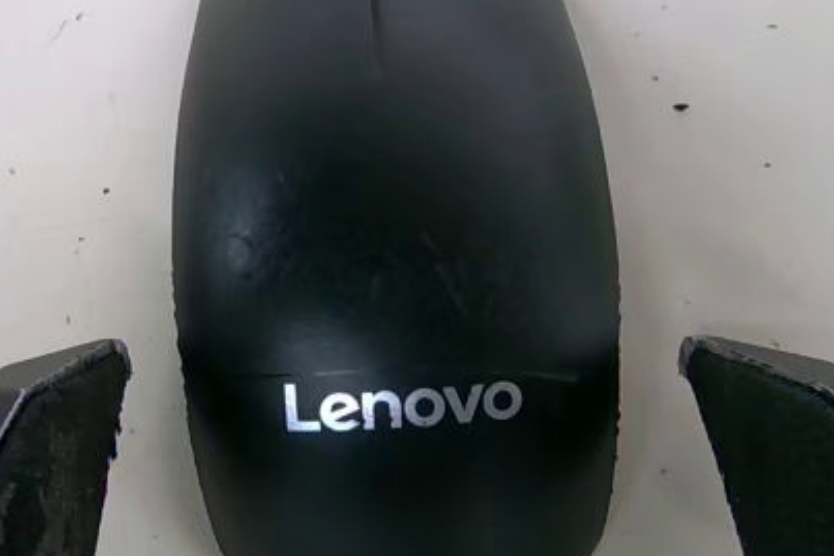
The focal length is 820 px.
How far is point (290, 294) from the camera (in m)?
0.093
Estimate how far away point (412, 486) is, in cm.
8.7
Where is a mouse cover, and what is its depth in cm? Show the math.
Position in the image: (394, 269)
Edge pixels: (175, 285), (617, 259)
Apparent size = √((617 − 175)² + (285 − 259)²) = 443 px
Actual size ≈ 5.4 cm
Distance from the camera = focal length × actual size ÷ apparent size = 820 × 5.4 ÷ 443 = 10.0 cm
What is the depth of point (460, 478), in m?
0.087
